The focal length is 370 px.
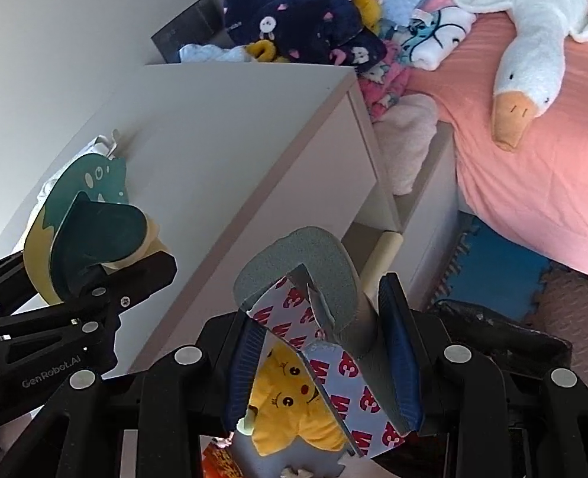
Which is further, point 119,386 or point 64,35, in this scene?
point 64,35

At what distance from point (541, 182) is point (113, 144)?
76.2 centimetres

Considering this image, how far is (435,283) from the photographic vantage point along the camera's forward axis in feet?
3.015

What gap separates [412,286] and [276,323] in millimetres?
705

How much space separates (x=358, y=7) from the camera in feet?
1.918

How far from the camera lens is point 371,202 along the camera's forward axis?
537mm

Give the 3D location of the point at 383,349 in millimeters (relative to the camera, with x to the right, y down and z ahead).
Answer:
(27, 35, 107)

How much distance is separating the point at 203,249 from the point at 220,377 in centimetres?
21.7

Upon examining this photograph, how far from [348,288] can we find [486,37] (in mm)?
879

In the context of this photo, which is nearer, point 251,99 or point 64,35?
point 251,99

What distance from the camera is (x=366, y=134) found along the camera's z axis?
1.352ft

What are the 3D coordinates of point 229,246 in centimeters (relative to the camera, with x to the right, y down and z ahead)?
(-5.4, 0.7, 30.1)

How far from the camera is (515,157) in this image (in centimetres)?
60.7

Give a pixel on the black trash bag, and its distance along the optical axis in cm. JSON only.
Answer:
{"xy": [502, 343], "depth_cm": 68.4}

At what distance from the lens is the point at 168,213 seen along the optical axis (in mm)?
332

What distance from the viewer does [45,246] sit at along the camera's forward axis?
13.8cm

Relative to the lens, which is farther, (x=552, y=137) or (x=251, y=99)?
(x=552, y=137)

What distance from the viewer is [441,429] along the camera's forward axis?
6.9 cm
